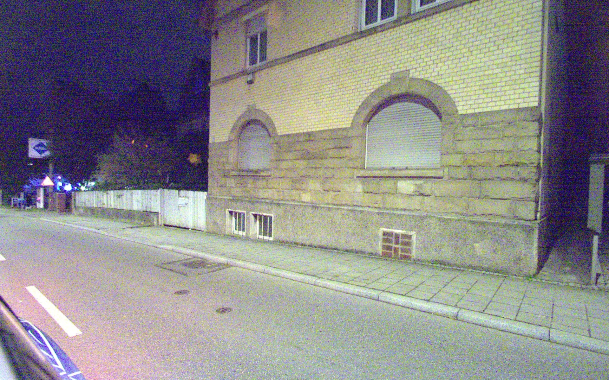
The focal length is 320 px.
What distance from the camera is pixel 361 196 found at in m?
6.96

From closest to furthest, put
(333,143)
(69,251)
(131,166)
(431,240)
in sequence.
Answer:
(431,240) → (333,143) → (69,251) → (131,166)

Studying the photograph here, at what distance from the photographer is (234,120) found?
10018 millimetres

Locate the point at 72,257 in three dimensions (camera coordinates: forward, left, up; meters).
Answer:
(7.54, 5.42, -1.59)

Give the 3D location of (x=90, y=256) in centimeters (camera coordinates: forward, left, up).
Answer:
(752, 498, -156)

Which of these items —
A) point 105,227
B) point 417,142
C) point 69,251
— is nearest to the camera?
point 417,142

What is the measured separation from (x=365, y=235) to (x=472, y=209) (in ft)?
7.11

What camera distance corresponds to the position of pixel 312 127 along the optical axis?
793cm

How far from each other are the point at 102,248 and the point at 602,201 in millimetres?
14328

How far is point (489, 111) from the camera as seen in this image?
17.6 feet

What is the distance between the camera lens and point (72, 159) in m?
26.8

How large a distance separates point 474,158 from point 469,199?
0.68 meters

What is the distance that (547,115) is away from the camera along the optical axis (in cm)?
513

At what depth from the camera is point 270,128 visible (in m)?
8.91

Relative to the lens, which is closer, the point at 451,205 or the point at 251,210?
the point at 451,205

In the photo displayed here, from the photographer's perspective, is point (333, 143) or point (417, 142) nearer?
point (417, 142)

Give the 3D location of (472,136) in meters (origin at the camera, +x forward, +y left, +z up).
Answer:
(5.56, -3.03, 0.90)

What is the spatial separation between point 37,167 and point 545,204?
51.0 metres

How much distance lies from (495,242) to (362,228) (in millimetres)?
2476

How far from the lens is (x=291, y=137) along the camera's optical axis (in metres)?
8.38

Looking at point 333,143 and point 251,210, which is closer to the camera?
point 333,143

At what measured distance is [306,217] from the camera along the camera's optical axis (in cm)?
793

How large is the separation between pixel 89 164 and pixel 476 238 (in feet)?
109
